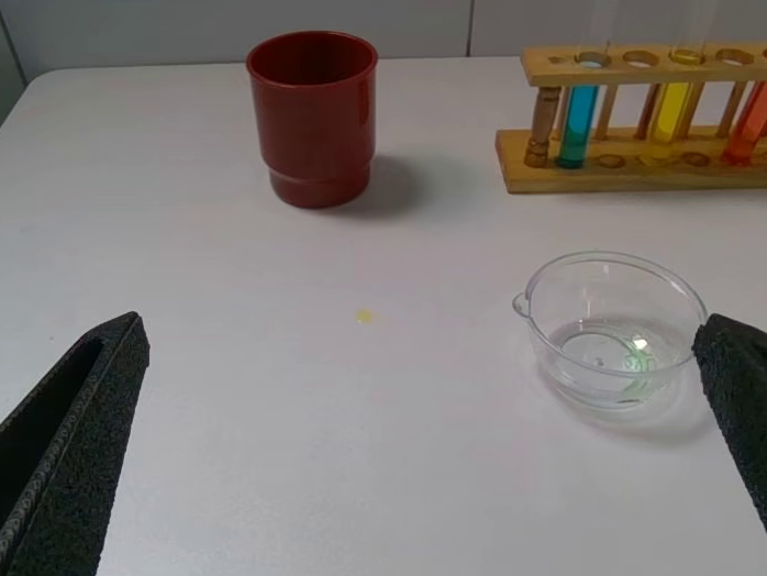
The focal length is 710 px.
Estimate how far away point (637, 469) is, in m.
0.333
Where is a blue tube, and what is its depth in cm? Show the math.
Location: (584, 93)
Edge pixels: (569, 168), (584, 86)
Size in the image = √((584 − 569)² + (168 − 86)²) = 83 px
Physical size ≈ 5.6 cm
Distance = focal length × physical size ÷ size in the image = 710 × 5.6 ÷ 83 = 47.9 cm
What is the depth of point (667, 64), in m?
0.428
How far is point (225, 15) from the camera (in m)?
0.615
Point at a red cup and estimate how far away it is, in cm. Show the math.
Location: (314, 154)
Edge pixels: (312, 31), (312, 207)
Size in the image = 207 − 31 = 176 px
Physical size ≈ 11.5 cm
Distance = focal length × physical size ÷ size in the image = 710 × 11.5 ÷ 176 = 46.4 cm
